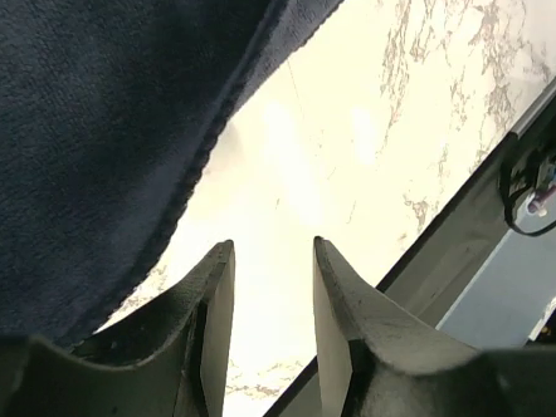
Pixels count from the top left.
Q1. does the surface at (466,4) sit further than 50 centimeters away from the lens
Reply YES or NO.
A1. NO

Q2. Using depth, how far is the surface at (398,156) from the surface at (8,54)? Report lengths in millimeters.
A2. Straight line: 206 millimeters.

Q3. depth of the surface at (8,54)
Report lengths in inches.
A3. 4.2 inches, roughly.

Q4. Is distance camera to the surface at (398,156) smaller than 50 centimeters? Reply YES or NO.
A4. YES

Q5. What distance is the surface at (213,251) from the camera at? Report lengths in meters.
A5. The depth is 0.129 meters.

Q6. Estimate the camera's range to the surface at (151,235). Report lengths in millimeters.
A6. About 155 millimeters from the camera.

